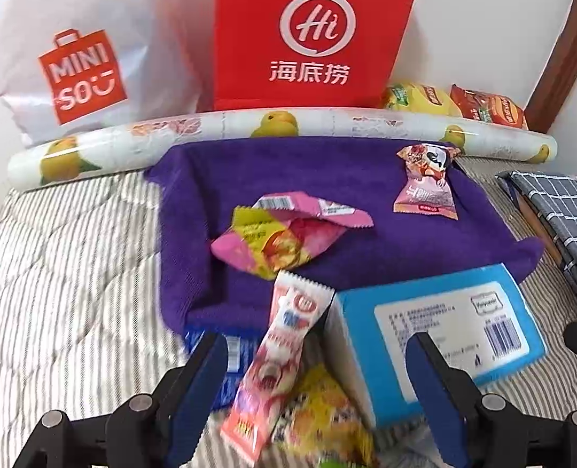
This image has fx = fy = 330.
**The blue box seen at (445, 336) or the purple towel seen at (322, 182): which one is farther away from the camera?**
the purple towel

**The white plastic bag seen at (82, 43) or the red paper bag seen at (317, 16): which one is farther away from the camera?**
the red paper bag

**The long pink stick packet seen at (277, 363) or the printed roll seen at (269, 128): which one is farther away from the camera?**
the printed roll

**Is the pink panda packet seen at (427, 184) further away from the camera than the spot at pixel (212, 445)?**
yes

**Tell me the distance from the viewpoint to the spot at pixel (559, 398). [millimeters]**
205 millimeters

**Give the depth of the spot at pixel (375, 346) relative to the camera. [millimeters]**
181 millimeters

